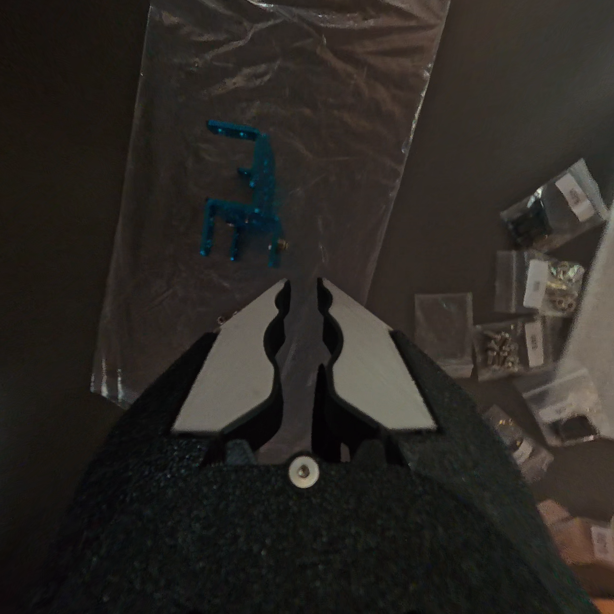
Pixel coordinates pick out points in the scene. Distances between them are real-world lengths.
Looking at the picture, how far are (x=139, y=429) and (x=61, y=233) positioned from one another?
0.612 feet

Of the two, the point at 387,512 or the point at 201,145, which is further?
the point at 201,145

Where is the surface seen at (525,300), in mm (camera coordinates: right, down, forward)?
(139, -4, 164)

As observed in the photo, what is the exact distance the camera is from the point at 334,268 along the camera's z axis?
0.576ft

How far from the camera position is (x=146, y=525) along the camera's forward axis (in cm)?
4.4

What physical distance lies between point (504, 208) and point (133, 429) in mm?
224

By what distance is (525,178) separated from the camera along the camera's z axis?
0.167m

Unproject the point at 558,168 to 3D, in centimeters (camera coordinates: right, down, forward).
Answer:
(16.1, -8.9, 16.6)

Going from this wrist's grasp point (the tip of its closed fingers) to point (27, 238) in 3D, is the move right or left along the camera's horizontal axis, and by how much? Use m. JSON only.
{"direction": "left", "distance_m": 0.190}

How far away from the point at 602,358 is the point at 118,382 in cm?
33.7

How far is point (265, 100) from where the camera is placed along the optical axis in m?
0.164

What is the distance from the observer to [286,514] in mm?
46

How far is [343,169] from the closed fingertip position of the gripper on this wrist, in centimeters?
8.0

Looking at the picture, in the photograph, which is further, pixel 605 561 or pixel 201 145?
pixel 605 561

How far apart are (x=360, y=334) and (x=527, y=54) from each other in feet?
0.696

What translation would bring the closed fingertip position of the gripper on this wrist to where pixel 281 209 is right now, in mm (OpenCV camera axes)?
(-16, -49, 19)

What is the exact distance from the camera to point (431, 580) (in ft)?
0.127

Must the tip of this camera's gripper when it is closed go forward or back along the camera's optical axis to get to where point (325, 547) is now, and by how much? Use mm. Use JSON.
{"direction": "back", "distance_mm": 110}

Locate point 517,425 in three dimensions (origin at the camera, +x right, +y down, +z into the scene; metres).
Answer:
(0.151, 0.085, 0.185)

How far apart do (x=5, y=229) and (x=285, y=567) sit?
260 millimetres

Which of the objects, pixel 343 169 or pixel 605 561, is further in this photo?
pixel 605 561

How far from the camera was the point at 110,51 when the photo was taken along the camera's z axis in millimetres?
162

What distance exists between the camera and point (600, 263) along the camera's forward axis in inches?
6.60

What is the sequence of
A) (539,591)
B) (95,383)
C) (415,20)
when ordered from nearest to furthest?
(539,591), (415,20), (95,383)

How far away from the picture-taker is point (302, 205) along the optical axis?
171 millimetres

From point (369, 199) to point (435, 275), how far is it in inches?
2.68

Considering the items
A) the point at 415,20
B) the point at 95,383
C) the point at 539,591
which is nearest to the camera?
the point at 539,591
